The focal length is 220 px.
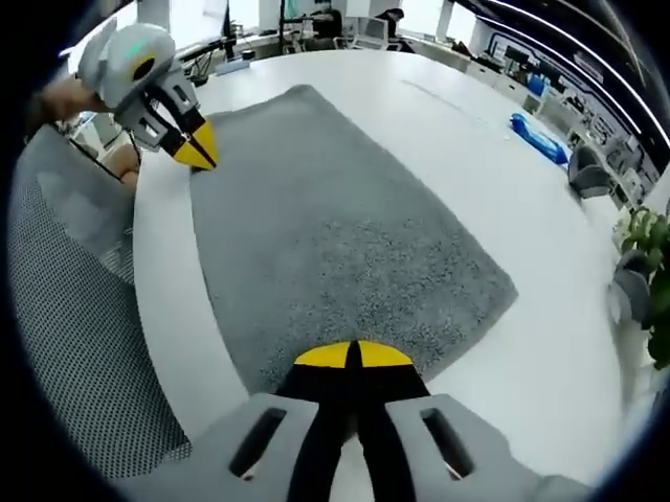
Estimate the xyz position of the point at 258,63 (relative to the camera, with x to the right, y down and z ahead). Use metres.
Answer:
(-0.287, -0.586, 0.493)

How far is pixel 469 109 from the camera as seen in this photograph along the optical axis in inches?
14.41

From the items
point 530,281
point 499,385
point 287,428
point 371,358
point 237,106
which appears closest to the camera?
point 287,428

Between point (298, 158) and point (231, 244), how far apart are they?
103 mm

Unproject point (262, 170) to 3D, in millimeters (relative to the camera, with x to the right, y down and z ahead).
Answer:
(-78, -68, 188)

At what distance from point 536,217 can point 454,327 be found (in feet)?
0.690

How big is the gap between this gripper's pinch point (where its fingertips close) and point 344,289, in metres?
0.031

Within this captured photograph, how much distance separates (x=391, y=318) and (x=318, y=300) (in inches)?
1.76

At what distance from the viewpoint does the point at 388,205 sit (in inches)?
6.71

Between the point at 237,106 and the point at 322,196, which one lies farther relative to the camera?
the point at 237,106

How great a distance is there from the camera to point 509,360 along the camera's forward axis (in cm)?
11.7

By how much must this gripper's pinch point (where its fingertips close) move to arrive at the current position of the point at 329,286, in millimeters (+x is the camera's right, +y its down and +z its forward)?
(-22, -29, 8)

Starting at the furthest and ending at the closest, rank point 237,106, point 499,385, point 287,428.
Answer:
point 237,106
point 499,385
point 287,428

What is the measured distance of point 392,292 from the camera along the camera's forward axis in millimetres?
134

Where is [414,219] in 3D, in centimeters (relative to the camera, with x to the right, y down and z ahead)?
(5.2, -1.9, 16.4)

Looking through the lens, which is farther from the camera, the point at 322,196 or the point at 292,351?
the point at 322,196

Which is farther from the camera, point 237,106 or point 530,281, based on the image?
point 237,106

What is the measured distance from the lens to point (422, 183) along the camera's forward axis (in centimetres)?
18.8

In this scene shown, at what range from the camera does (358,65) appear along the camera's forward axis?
0.467 meters

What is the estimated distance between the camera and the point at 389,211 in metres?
0.167

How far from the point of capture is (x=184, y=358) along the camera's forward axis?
10.5 centimetres

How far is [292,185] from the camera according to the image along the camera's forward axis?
17.9 centimetres

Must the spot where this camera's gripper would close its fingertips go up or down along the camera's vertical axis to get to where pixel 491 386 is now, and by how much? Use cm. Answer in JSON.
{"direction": "down", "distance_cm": 4.7}

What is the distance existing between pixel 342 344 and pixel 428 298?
6.4cm

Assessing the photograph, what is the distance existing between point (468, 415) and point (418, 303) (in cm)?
8.8

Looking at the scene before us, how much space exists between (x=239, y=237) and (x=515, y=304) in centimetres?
23.0

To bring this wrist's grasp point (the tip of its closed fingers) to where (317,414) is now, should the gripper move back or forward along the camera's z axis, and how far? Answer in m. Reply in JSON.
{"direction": "back", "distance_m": 0.076}
